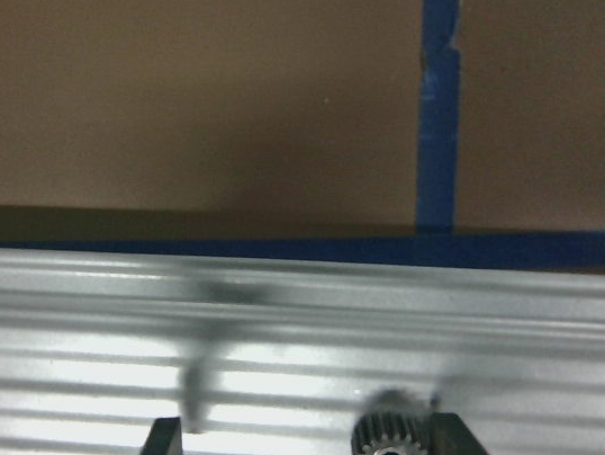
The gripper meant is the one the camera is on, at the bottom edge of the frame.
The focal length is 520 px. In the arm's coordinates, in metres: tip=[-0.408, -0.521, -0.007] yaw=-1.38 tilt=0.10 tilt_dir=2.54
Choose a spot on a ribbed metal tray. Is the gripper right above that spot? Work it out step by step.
Ribbed metal tray: at (46, 358)
Going straight down, the gripper lands at: (305, 440)
Gap right in the image: about -0.077 m
Gap up in the image: about 0.028 m
Image right, in the arm's axes = (cos(yaw), sin(yaw)) = (cos(-1.38), sin(-1.38)) = (0.190, -0.982)
Image up, in the arm's axes = (-sin(yaw), cos(yaw)) = (0.982, 0.190)
Move = gap right * image right + gap up * image up = -0.077 * (0.190, -0.982) + 0.028 * (0.982, 0.190) = (0.013, 0.081) m
New position = tip + move = (-0.408, -0.521) + (0.013, 0.081) = (-0.395, -0.440) m
Distance to move = sqrt(0.013^2 + 0.081^2) = 0.082 m
Lined up (within 0.02 m)? 0.082 >= 0.02, so no
